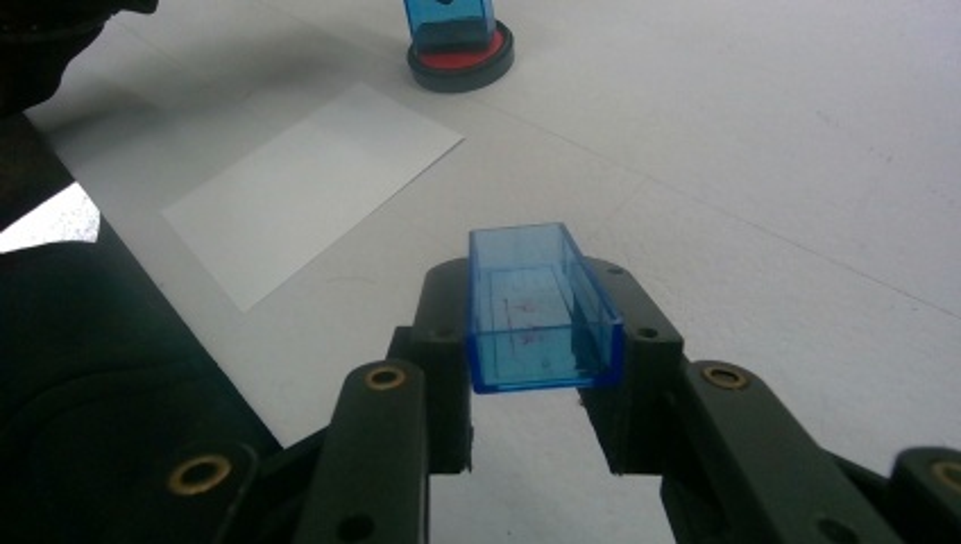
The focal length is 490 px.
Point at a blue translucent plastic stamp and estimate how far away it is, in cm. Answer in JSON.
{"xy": [461, 41], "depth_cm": 29.9}
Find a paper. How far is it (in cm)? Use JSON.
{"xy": [268, 214], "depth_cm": 26.8}
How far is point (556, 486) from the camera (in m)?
0.166
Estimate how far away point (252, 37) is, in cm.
38.9
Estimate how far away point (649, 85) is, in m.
0.281
